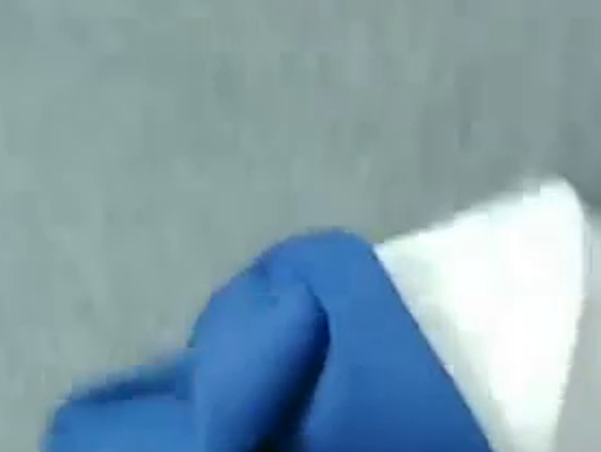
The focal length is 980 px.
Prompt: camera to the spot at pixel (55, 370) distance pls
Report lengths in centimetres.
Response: It's 35.7 centimetres away.

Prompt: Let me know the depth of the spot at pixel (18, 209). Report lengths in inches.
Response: Approximately 15.3 inches.

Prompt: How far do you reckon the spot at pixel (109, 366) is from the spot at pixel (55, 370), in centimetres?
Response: About 2.2 centimetres.

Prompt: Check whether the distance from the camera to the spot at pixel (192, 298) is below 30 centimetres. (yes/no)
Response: no

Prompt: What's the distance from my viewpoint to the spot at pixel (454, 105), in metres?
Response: 0.357 metres from the camera.

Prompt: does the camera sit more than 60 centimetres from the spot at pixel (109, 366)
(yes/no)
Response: no

